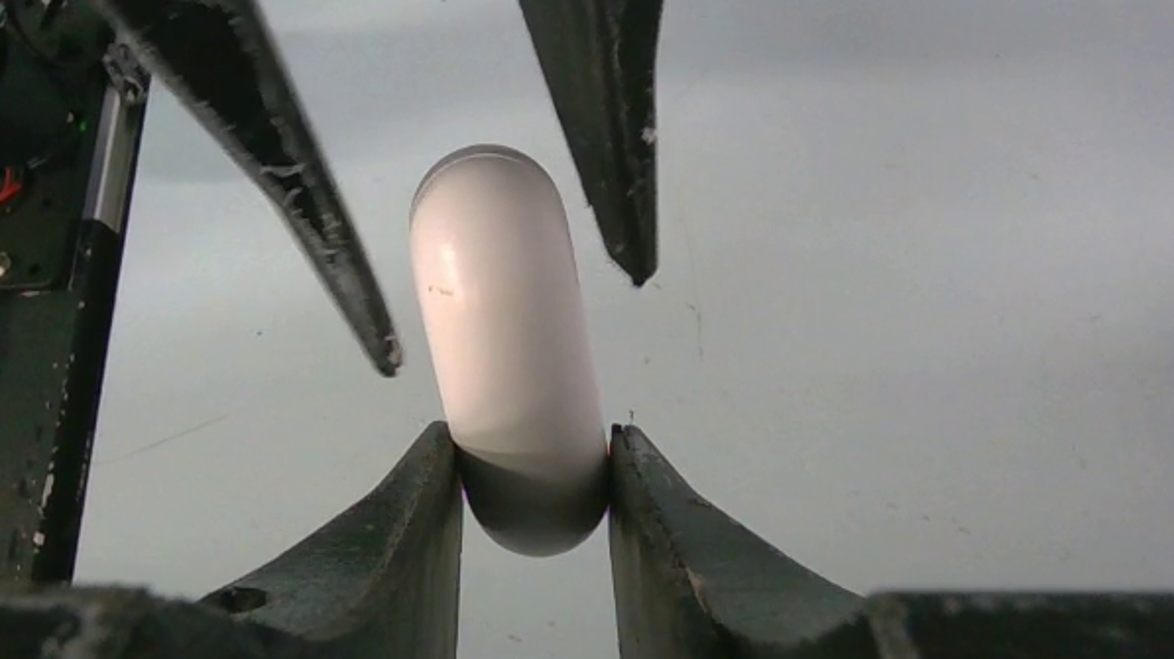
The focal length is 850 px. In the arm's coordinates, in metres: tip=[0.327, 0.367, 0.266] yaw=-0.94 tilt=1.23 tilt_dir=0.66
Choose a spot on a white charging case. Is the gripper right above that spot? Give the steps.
White charging case: at (508, 345)
Where the gripper would land: (539, 443)
Offset right in the picture: about -0.002 m
Offset up in the picture: about 0.006 m
Picture right, in the arm's axes = (cos(yaw), sin(yaw)) = (cos(-0.94), sin(-0.94)) = (0.590, -0.808)
Picture up, in the arm's axes = (-sin(yaw), cos(yaw)) = (0.808, 0.590)
Move = offset right * picture right + offset up * picture up = -0.002 * (0.590, -0.808) + 0.006 * (0.808, 0.590) = (0.004, 0.005) m
New position = tip + move = (0.327, 0.367) + (0.004, 0.005) = (0.331, 0.372) m
Distance to move = sqrt(0.004^2 + 0.005^2) = 0.006 m
Lined up (within 0.02 m)? 0.006 < 0.02, so yes
